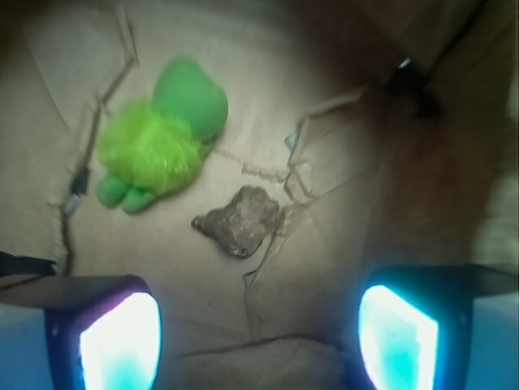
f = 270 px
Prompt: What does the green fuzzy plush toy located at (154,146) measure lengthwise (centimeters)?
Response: approx. 7.8cm

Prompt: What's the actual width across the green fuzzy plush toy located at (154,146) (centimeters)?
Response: approx. 4.4cm

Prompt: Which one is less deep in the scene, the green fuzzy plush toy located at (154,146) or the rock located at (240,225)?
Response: the green fuzzy plush toy

